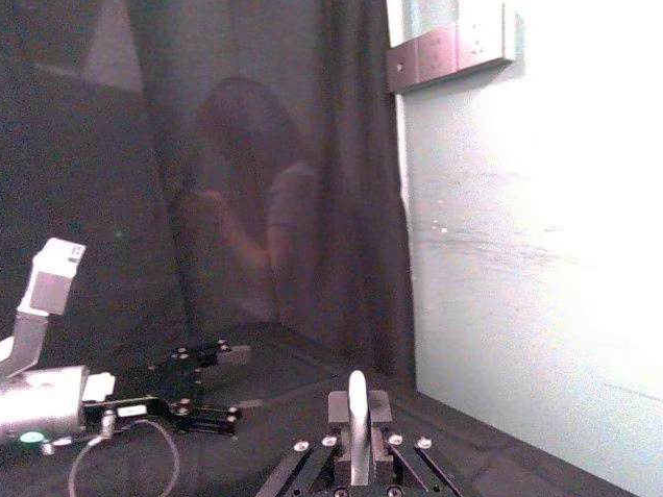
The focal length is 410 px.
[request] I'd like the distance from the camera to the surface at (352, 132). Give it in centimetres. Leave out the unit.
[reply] 86.4
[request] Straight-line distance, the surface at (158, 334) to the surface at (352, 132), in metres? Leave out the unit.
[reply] 0.567
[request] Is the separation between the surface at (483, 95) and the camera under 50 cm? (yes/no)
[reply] No.
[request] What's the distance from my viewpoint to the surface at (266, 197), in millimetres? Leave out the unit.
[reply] 841
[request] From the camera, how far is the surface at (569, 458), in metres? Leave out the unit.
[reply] 0.704
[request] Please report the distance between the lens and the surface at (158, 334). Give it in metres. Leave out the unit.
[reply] 0.799
